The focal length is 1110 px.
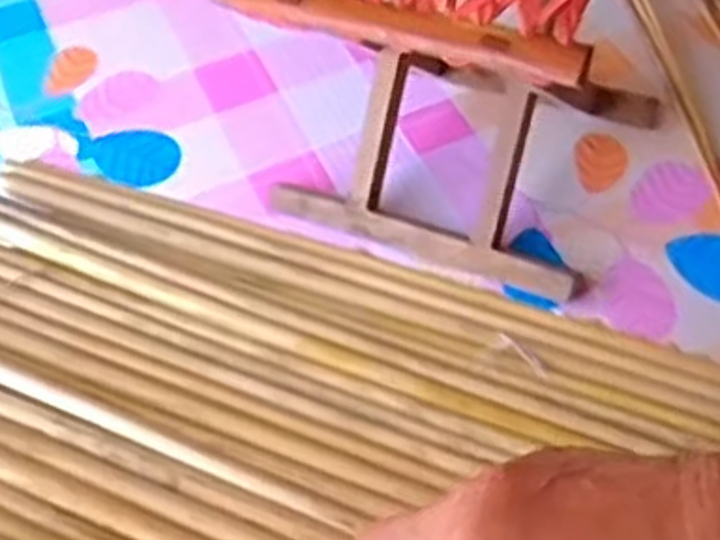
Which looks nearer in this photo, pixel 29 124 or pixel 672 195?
pixel 672 195

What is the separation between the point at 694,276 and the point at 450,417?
54.3 cm

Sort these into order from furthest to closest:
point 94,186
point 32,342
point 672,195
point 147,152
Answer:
point 147,152
point 672,195
point 94,186
point 32,342

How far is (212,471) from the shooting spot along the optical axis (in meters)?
0.382

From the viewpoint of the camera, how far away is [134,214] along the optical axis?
46.5 centimetres

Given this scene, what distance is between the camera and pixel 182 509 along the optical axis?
37.2 cm

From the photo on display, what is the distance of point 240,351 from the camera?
42.0cm

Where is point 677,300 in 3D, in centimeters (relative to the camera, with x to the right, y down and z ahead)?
(25.9, 2.6, 88.3)

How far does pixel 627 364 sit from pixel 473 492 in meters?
0.155

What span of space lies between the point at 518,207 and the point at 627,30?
245mm

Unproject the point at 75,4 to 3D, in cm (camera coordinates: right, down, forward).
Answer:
(-29.1, -27.6, 118.7)

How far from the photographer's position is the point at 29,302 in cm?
43.1

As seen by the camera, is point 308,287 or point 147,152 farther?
point 147,152

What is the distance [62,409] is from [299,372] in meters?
0.081

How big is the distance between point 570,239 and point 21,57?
583mm

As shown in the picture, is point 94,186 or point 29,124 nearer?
point 94,186

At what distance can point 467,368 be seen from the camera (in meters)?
0.417

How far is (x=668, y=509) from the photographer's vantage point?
10.40 inches

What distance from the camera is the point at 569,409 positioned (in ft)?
1.326

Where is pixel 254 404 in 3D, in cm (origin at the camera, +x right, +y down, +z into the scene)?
(-3.6, 4.7, 40.4)

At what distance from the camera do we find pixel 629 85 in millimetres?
1036

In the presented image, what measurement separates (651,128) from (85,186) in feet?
2.120

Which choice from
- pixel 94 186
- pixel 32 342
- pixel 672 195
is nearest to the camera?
pixel 32 342
